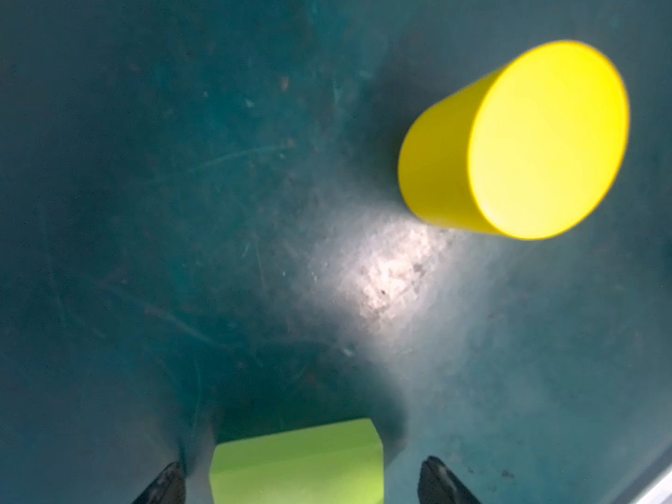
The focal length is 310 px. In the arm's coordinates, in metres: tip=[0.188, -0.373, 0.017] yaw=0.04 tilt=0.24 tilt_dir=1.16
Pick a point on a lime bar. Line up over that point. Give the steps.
Lime bar: pixel (302, 478)
Going straight down, the gripper lands at: (300, 468)
Gap right in the image: about 0.000 m
Gap up in the image: about 0.002 m
Image right, in the arm's axes = (cos(yaw), sin(yaw)) = (cos(0.04), sin(0.04)) = (0.999, 0.040)
Image up, in the arm's axes = (-sin(yaw), cos(yaw)) = (-0.040, 0.999)
Move = gap right * image right + gap up * image up = 0.000 * (0.999, 0.040) + 0.002 * (-0.040, 0.999) = (0.000, 0.002) m
Goal = tip + move = (0.188, -0.373) + (0.000, 0.002) = (0.188, -0.371) m
Length of the move = sqrt(0.000^2 + 0.002^2) = 0.002 m
Lined up to begin with (within 0.02 m)? 0.002 < 0.02, so yes
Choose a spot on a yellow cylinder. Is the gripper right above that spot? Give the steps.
Yellow cylinder: pixel (512, 154)
Going straight down, the gripper lands at: (300, 468)
Gap right in the image: about 0.035 m
Gap up in the image: about 0.081 m
Image right, in the arm's axes = (cos(yaw), sin(yaw)) = (cos(0.04), sin(0.04)) = (0.999, 0.040)
Image up, in the arm's axes = (-sin(yaw), cos(yaw)) = (-0.040, 0.999)
Move = gap right * image right + gap up * image up = 0.035 * (0.999, 0.040) + 0.081 * (-0.040, 0.999) = (0.032, 0.082) m
Goal = tip + move = (0.188, -0.373) + (0.032, 0.082) = (0.220, -0.291) m
Length of the move = sqrt(0.032^2 + 0.082^2) = 0.088 m
Lined up (within 0.02 m)? 0.088 >= 0.02, so no
